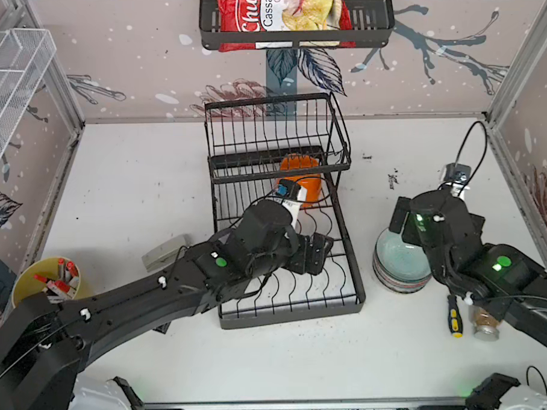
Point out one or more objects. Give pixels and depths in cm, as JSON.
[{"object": "white wire mesh shelf", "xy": [9, 64], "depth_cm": 91.0}]
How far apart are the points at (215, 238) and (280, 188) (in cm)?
13.3
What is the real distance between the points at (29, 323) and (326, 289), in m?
0.59
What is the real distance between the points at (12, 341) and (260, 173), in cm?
46.0
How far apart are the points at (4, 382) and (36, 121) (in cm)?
79.0
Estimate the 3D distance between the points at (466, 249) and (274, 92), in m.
0.75
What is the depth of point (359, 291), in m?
0.86
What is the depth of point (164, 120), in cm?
127.4
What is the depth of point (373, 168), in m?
1.13
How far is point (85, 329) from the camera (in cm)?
45.0
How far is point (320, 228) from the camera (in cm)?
99.1
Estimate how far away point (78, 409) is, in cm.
52.4
